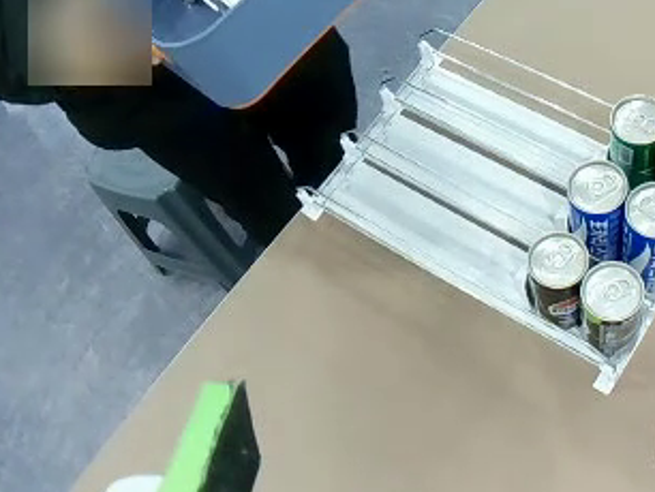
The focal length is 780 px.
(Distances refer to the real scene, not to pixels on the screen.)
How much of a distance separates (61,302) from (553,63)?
1588mm

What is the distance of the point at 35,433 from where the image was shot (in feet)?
6.16

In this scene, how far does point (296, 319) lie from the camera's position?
802mm

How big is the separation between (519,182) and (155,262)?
4.335 feet

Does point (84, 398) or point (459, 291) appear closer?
point (459, 291)

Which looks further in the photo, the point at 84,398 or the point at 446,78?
the point at 84,398

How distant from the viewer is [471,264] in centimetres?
76.2

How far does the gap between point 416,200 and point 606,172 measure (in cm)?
24.3

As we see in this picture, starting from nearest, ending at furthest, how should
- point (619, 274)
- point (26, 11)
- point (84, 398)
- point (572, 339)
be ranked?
point (619, 274) → point (26, 11) → point (572, 339) → point (84, 398)

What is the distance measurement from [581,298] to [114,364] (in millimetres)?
1502

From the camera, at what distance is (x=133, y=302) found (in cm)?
195.6

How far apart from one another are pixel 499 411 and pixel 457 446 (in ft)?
0.17

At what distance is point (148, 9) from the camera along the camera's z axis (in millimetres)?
701

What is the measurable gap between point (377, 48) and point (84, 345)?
1143 millimetres

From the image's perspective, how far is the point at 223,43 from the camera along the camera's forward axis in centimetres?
61.9

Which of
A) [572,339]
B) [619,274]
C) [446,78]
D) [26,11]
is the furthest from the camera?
[446,78]

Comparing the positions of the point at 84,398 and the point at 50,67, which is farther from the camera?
the point at 84,398

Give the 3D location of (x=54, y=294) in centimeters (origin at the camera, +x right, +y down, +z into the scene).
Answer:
(-75.4, 14.5, 203.8)

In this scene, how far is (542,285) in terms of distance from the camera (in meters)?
0.62

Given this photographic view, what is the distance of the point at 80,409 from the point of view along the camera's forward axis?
1873 millimetres

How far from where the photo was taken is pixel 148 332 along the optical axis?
190.8cm

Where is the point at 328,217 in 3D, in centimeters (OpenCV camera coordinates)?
(0.1, -3.1, 84.0)

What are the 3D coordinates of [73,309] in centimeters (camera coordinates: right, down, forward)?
(-68.4, 17.9, 199.9)
